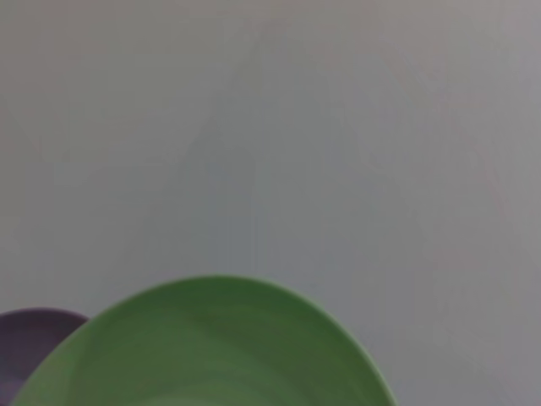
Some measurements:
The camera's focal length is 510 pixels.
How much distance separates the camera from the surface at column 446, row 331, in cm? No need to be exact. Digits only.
53
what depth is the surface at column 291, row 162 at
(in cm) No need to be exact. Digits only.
65
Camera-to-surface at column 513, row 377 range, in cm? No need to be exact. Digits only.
50
